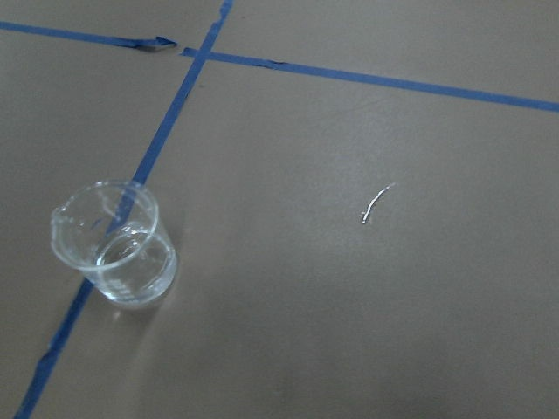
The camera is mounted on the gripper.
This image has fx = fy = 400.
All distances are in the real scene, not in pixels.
* **the spot at pixel (x=144, y=388) / the spot at pixel (x=393, y=333) distance:** 138 millimetres
* **the spot at pixel (x=435, y=226) / the spot at pixel (x=206, y=219) distance:** 149 millimetres
* **the spot at pixel (x=155, y=125) / the spot at pixel (x=427, y=223) distance:** 209 millimetres
* **camera-to-spot at pixel (x=144, y=388) distance:** 211 millimetres
* **viewer distance to the spot at pixel (x=427, y=223):** 264 millimetres
* **distance camera to the spot at pixel (x=435, y=226):** 263 millimetres
* **estimated depth of the spot at pixel (x=206, y=219):** 264 millimetres
